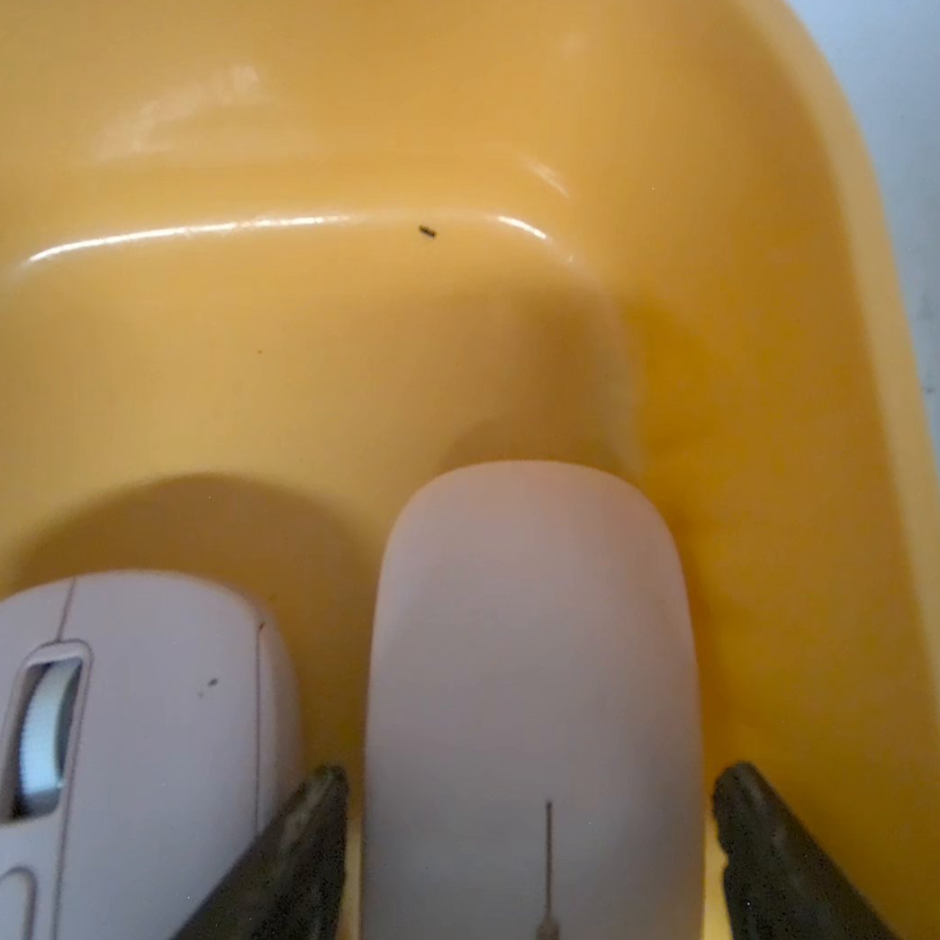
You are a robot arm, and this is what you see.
gripper lateral delta to the yellow box seen at <846, 384> (cm) = 4 right
the flat pink mouse seen at <526, 628> offset from fingertips (cm) = 0 left; 2 up; 1 forward
